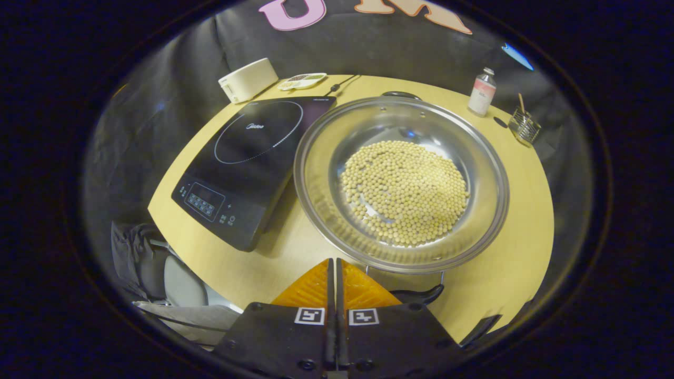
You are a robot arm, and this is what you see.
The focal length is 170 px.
From the camera's point of view, is the induction cooktop at (247, 163) more than 50 centimeters away?
no
depth from camera for the surface at (321, 215)
Give it in centimetres. A rough figure will do.
16
Note to self: check how much farther the surface at (331, 170) is from the camera than the surface at (346, 290). Give it in centimetres. A rough figure will do.
13
I need to know if the surface at (289, 273) is closer than 10 centimeters to the camera.
no
Say whether the surface at (406, 226) is located less than 9 centimeters from the camera that shot this.
no
Say how far the surface at (234, 146) is from the induction cooktop at (247, 163). Give it in centimetres. A rough figure will do.
7
